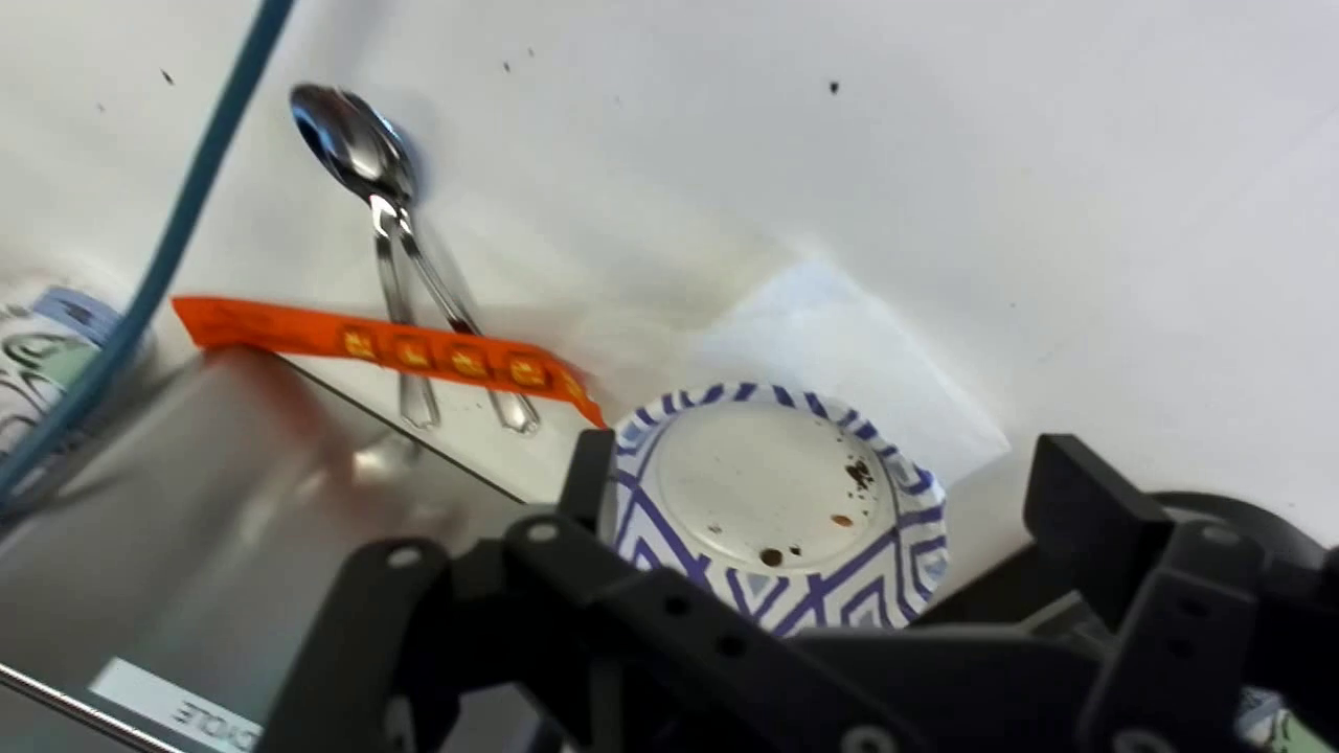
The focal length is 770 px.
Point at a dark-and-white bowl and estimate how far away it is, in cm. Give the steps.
Location: (748, 472)
Edge pixels: (620, 424), (938, 583)
Size in pixels = √((938 − 620)² + (583 − 424)²) = 356 px
Real size ≈ 14.7 cm
Distance = focal length × real size ÷ size in pixels = 770 × 14.7 ÷ 356 = 31.8 cm
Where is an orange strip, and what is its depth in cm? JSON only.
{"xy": [267, 326], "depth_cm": 35.8}
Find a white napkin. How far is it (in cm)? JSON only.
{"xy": [837, 335], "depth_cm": 30.5}
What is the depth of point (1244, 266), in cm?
25.9
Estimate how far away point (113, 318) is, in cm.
36.0
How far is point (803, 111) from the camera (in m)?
0.261
